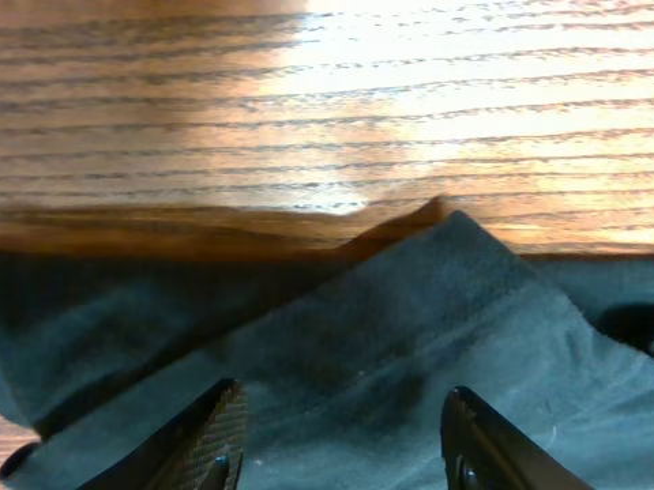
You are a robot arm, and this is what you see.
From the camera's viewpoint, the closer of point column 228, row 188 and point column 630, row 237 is point column 228, row 188.
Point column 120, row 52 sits 9 centimetres from the camera.
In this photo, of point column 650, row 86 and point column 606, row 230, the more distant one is point column 606, row 230.
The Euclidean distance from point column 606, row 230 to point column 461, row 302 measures 6 centimetres.
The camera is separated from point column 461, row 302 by 11 centimetres.
